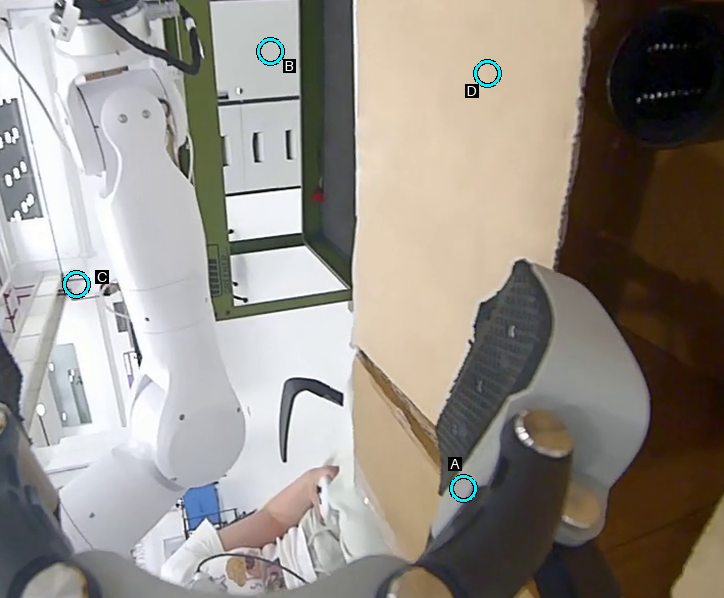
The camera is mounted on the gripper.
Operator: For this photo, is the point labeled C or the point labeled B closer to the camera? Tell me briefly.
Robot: Looks like the point labeled B.
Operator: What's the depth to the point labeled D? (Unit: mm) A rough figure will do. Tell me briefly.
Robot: It's roughly 149 mm from the lens.
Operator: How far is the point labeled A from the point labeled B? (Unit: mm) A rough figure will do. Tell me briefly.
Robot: Looks like 2040 mm.
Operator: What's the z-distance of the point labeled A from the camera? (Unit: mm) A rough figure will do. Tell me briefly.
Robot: Somewhere near 85 mm.
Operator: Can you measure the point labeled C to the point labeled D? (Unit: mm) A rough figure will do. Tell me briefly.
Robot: 6872 mm or so.
